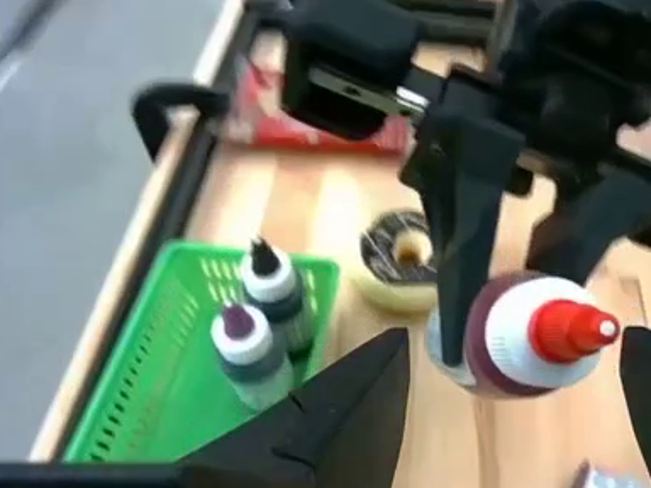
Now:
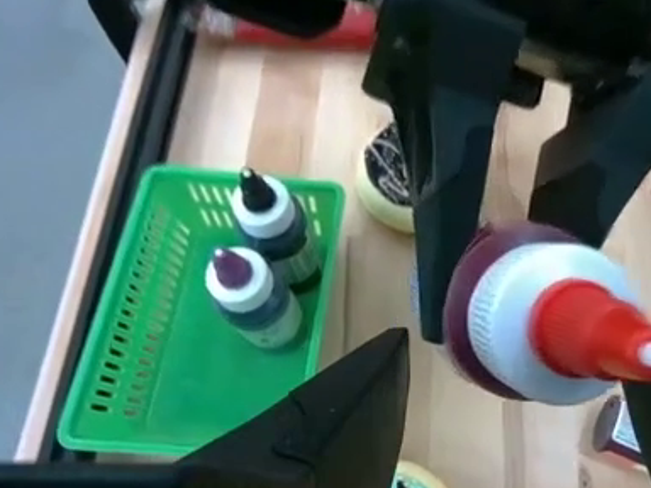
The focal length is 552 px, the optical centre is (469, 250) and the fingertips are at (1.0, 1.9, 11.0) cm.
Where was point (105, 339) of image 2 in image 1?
[112, 393]
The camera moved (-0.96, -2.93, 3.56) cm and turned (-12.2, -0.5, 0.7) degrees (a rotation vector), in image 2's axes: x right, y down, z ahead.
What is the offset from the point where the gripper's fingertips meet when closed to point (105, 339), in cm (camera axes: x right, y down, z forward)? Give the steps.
Same point in image 1: (112, 393)
Lens distortion: small
Without the rotation = (112, 393) rotated by (12.2, 0.5, -0.7) degrees = (131, 276)
Disparity in y = 276 - 339 = -63 px
Pixels from centre = 276 - 250 = 26 px
Depth = (focal length · move down - pixels from centre · move ahead) / disparity = (552 · (-2.93) - 26 · 3.56) / (-63) = (-1617.36 - 92.56) / (-63) = -1709.92 / (-63) = 27.1 cm
Right of the camera ≈ -18.1 cm
Down from the camera ≈ 4.4 cm
From the fingertips = (right, down, depth) - fingertips = (-18.1, 4.4, 27.1) - (1.0, 1.9, 11.0) = (-19.1, 2.5, 16.1) cm
Between the fingers? no
